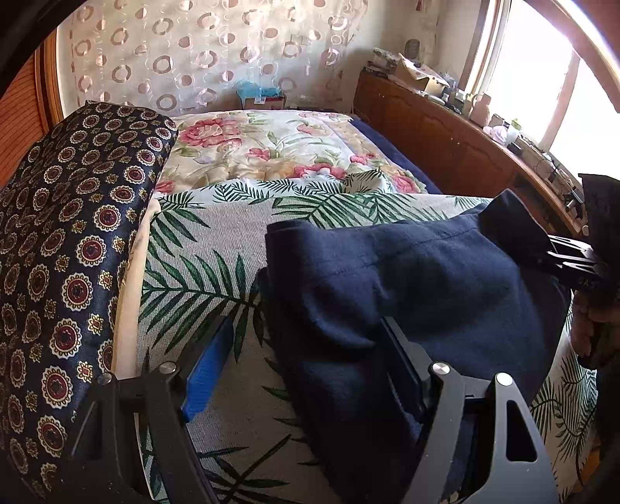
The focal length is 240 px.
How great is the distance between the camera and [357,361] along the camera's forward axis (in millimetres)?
99

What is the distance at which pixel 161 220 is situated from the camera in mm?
149

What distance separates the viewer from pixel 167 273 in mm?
127

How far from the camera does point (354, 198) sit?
0.625 ft

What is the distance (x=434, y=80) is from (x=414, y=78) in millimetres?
137

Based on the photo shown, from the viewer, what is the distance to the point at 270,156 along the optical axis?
70.2 centimetres

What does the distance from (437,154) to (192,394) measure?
4.957 ft

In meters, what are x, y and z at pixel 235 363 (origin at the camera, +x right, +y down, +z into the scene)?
(-0.033, 0.049, 0.104)

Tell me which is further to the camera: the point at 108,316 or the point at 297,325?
the point at 297,325

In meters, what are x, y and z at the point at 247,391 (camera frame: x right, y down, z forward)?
(-0.026, 0.060, 0.097)

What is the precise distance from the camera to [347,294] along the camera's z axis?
10.9cm

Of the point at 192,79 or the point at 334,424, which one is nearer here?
the point at 334,424

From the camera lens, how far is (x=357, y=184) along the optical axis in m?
0.60

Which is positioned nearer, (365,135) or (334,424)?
(334,424)

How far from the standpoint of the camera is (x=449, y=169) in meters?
1.10

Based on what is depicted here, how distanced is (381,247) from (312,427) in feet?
0.32

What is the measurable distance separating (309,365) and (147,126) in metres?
0.19
